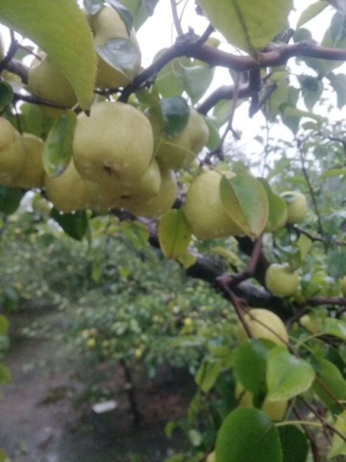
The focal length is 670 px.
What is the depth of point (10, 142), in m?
0.726
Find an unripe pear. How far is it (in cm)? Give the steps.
Position in the image: (112, 143)
Opposite edges: (98, 181), (128, 104)
Apparent size = √((128 - 98)² + (181 - 104)²) = 83 px
Physical size ≈ 8.0 cm
Depth = focal length × physical size / apparent size = 670 × 8.0 / 83 = 64.6 cm
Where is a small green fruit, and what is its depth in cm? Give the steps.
Position in the image: (281, 279)
Opposite edges: (268, 267), (294, 292)
Apparent size = √((294 - 268)² + (292 - 267)²) = 36 px
Physical size ≈ 6.4 cm
Depth = focal length × physical size / apparent size = 670 × 6.4 / 36 = 119.1 cm
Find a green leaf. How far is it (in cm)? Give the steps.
Position in the image: (59, 144)
Opposite edges: (51, 176), (68, 110)
Apparent size = √((68 - 51)² + (176 - 110)²) = 68 px
Physical size ≈ 6.8 cm
Depth = focal length × physical size / apparent size = 670 × 6.8 / 68 = 67.0 cm
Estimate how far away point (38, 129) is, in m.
0.836
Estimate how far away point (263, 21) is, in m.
0.482
